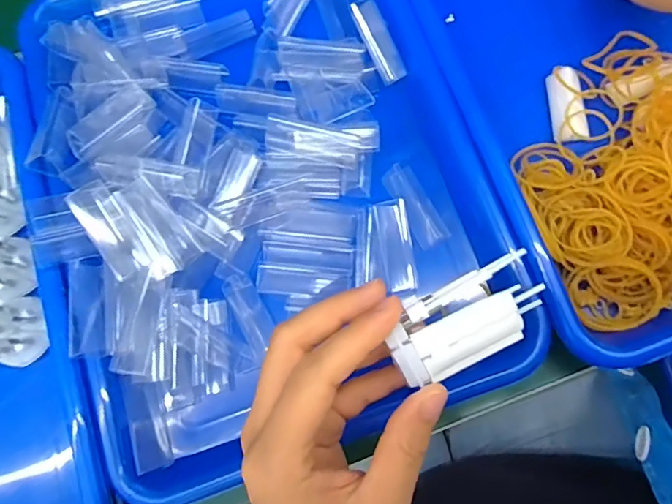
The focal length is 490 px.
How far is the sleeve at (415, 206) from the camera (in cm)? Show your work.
Edge pixels: (392, 167), (436, 244)
Physical size: about 5.5 cm
Apparent size = sqrt((436 - 392)^2 + (244 - 167)^2) = 89 px
Depth = focal length * physical size / apparent size = 490 * 5.5 / 89 = 30.3 cm
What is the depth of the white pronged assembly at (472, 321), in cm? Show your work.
Edge pixels: (393, 361), (543, 284)
Physical size: about 7.1 cm
Apparent size = sqrt((543 - 393)^2 + (361 - 284)^2) = 169 px
Depth = focal length * physical size / apparent size = 490 * 7.1 / 169 = 20.6 cm
